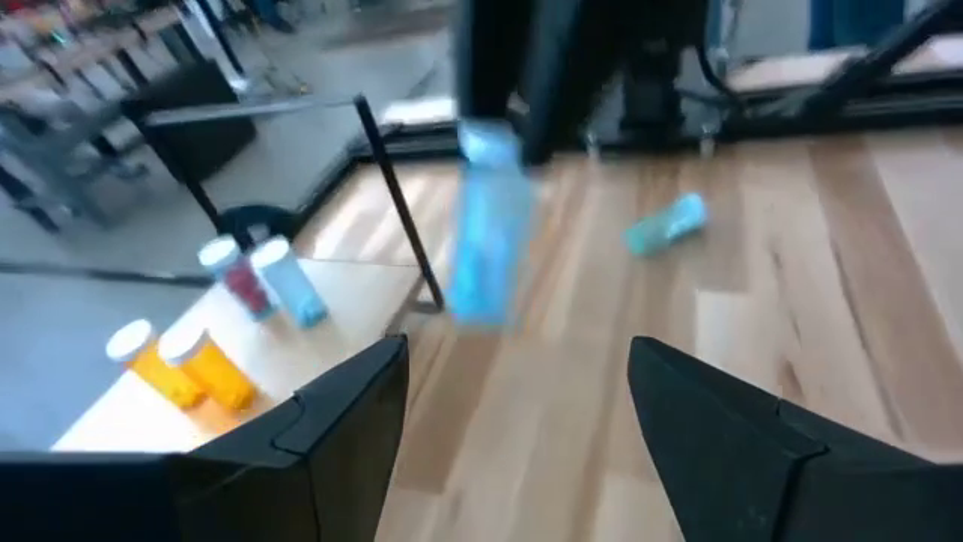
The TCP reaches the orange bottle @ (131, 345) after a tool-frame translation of 0.22 meters to the left, 0.08 meters down and 0.15 meters forward.
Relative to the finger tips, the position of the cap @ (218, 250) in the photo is higher.
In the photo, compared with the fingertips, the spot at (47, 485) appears lower.
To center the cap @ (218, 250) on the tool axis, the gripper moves 0.20 meters to the left and 0.04 meters down.
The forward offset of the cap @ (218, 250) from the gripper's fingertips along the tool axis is 0.23 meters.
